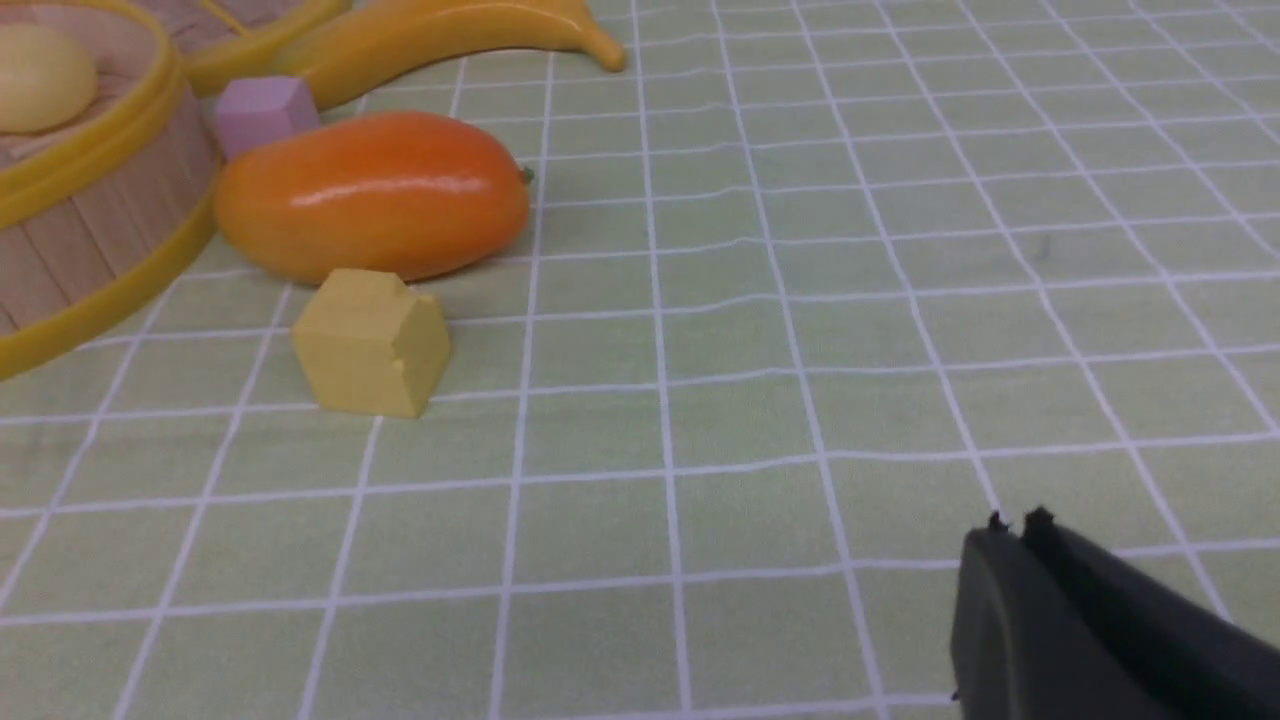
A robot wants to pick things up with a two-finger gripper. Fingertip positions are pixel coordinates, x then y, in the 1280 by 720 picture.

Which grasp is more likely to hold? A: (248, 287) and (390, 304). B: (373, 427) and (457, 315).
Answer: B

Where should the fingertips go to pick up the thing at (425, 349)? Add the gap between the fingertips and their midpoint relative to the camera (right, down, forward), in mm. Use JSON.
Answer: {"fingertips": [[293, 414], [453, 310]], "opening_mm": 67, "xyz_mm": [-97, -6, 312]}

